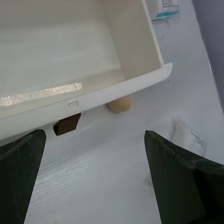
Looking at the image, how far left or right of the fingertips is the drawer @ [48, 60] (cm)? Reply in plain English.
Compared with the fingertips, the drawer @ [48, 60] sits off to the side by 6 cm to the left.
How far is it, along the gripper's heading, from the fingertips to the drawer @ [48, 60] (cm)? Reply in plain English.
The along-axis distance from the fingertips to the drawer @ [48, 60] works out to 10 cm.
